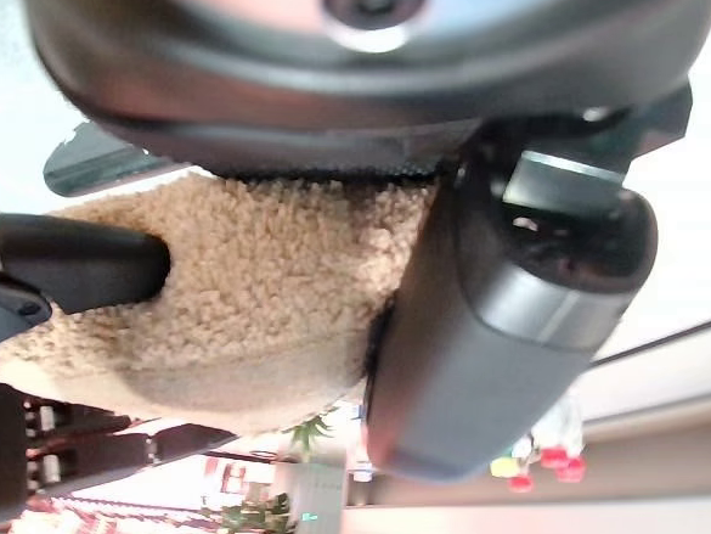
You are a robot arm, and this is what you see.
Query: Can you tell how far the spot at pixel x=214, y=28 is from the camera (millimeters)?
Result: The spot at pixel x=214, y=28 appears at a camera distance of 44 mm.
Query: Any idea how far the spot at pixel x=242, y=162 is from the spot at pixel x=597, y=141 (millimeters)?
Result: From the spot at pixel x=242, y=162 to the spot at pixel x=597, y=141 it is 59 mm.
Query: Give an estimate of the distance between the spot at pixel x=440, y=173 and the spot at pixel x=214, y=28. I need it in millimeters.
Result: The spot at pixel x=440, y=173 and the spot at pixel x=214, y=28 sit about 44 mm from each other.
Query: Work out which of the spot at pixel x=374, y=62 and the spot at pixel x=439, y=189 is closer to the camera.
Result: Of the spot at pixel x=374, y=62 and the spot at pixel x=439, y=189, the camera is closer to the spot at pixel x=374, y=62.
Query: Guess how far the spot at pixel x=597, y=141 is from the lens. I need it in millimeters.
Result: The z-distance from the camera to the spot at pixel x=597, y=141 is 54 mm.
Query: Say how far the spot at pixel x=374, y=62 is from the spot at pixel x=439, y=189. I need it in millimeters.
Result: A straight line from the spot at pixel x=374, y=62 to the spot at pixel x=439, y=189 would be 31 mm long.
Query: what depth is the spot at pixel x=440, y=173 at
I need it in millimeters.
Result: Measured from the camera, the spot at pixel x=440, y=173 is 72 mm away.
Query: How far from the camera would you say the spot at pixel x=242, y=162 is (millimeters)?
Result: The depth of the spot at pixel x=242, y=162 is 71 mm.
